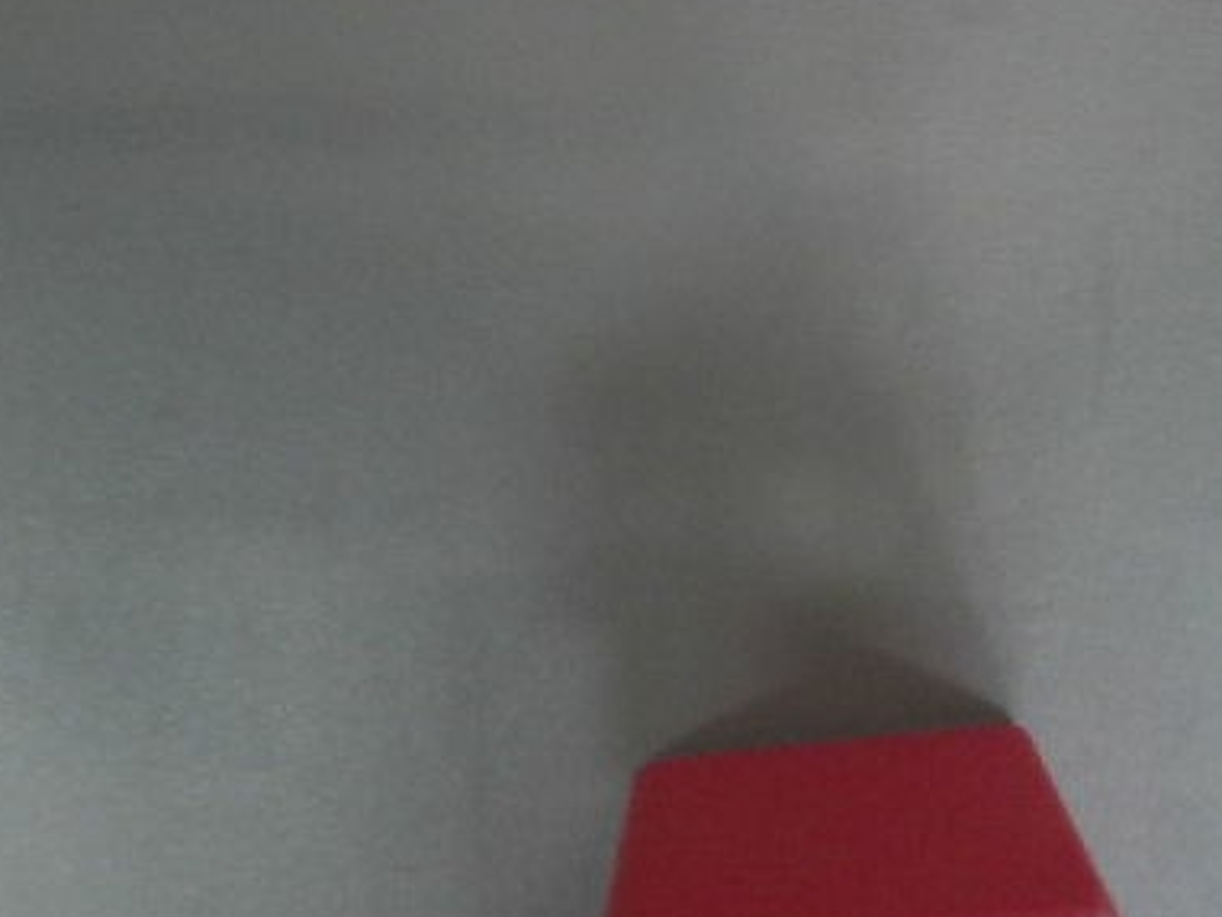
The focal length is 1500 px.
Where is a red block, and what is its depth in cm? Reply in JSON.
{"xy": [895, 870], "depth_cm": 14.7}
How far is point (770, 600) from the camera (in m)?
0.181
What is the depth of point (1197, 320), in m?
0.179
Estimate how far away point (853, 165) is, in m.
0.178
